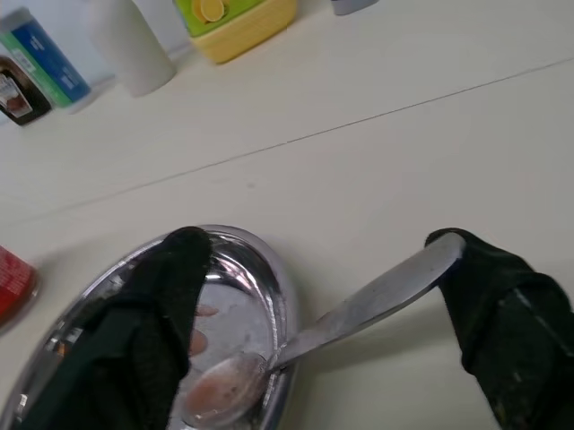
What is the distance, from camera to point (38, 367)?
0.576 feet

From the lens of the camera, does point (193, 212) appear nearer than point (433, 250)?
No

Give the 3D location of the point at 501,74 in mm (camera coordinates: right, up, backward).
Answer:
(140, 91, -222)

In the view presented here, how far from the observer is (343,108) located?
26.8 cm

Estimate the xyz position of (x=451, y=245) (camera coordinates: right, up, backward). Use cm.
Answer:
(4.0, -0.7, -8.3)

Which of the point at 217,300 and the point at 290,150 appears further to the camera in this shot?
the point at 290,150

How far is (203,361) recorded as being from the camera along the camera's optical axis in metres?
0.15

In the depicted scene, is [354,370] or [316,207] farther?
[316,207]

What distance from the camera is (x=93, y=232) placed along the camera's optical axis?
11.25 inches

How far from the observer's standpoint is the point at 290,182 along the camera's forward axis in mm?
230

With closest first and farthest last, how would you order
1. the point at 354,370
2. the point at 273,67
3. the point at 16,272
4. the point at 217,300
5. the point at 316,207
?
the point at 354,370 < the point at 217,300 < the point at 316,207 < the point at 16,272 < the point at 273,67

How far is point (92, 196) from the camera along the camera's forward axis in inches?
13.11

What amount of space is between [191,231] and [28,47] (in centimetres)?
58.9

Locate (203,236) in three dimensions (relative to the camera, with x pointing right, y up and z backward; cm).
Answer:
(-2.2, -0.5, -9.9)

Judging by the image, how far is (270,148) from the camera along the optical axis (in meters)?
0.27

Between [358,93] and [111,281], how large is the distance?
21.9 centimetres

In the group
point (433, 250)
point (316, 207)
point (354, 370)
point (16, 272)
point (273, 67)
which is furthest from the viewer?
point (273, 67)

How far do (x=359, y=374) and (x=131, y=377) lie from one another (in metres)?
0.09

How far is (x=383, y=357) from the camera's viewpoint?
12.8 cm

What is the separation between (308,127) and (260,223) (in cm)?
9.8

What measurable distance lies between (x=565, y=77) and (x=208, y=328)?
0.24 m

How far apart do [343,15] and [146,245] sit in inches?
14.21

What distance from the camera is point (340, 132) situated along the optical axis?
0.814 ft
